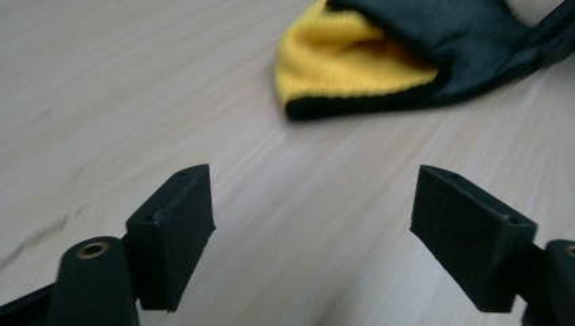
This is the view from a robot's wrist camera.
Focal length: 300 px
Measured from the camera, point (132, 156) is 0.174 metres away.
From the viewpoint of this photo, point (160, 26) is 0.254 metres away.
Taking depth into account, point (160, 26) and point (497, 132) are 0.276 metres apart.
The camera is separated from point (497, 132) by 0.196 metres.
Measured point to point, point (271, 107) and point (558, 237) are 0.178 metres apart.
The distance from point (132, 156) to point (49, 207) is 0.047 metres.
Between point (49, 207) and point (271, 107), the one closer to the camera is point (49, 207).
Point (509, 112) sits 0.208 metres from the camera.
